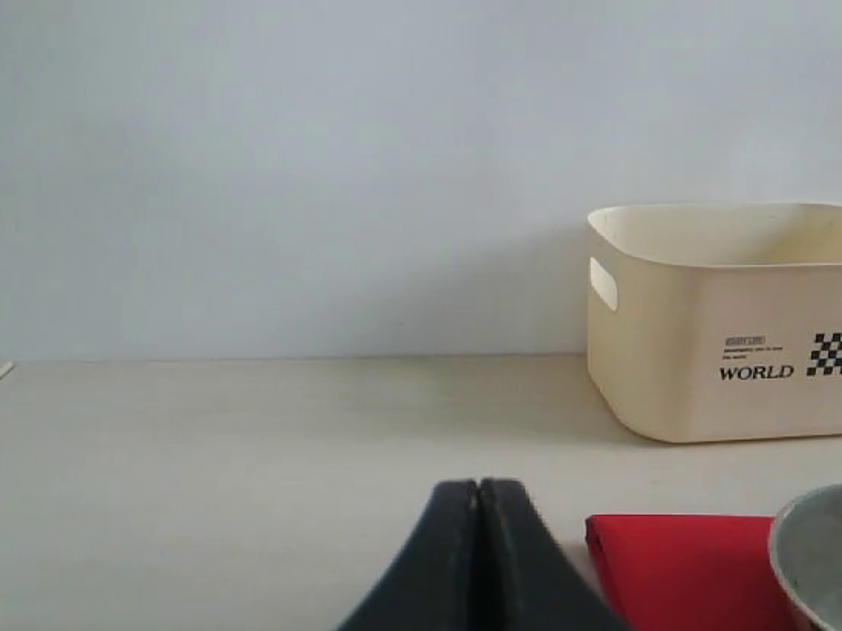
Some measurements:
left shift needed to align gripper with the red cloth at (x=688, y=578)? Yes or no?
no
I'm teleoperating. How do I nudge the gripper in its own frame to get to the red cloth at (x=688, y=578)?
right by 0.117 metres / down by 0.201 metres / forward by 0.244 metres
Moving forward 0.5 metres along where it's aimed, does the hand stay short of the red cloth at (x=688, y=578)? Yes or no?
no
